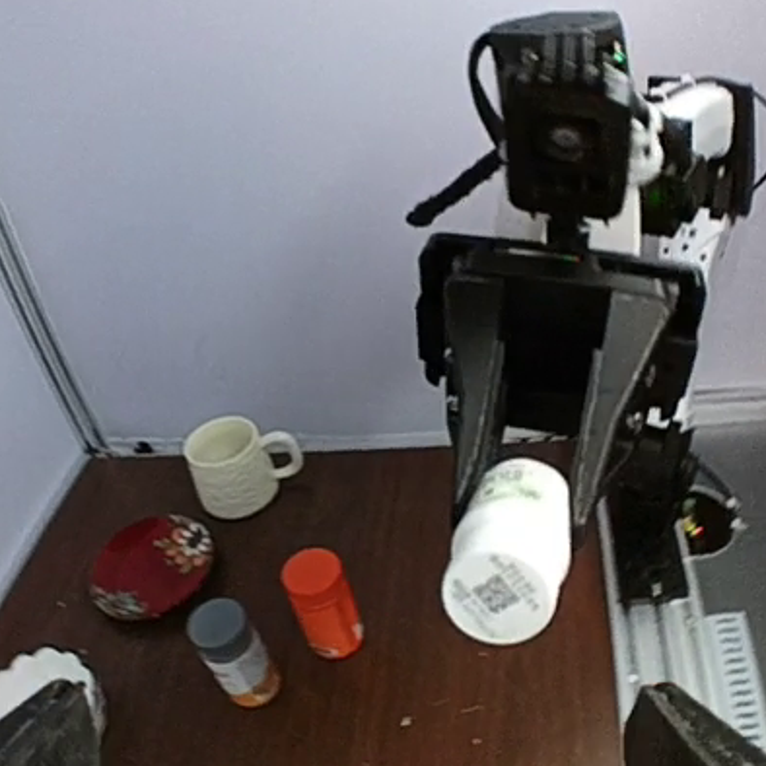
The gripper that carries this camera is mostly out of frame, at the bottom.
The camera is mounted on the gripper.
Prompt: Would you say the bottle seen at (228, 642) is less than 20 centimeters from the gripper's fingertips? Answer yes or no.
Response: No

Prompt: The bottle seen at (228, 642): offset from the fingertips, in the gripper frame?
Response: 10.7 centimeters left, 30.1 centimeters down, 30.2 centimeters forward

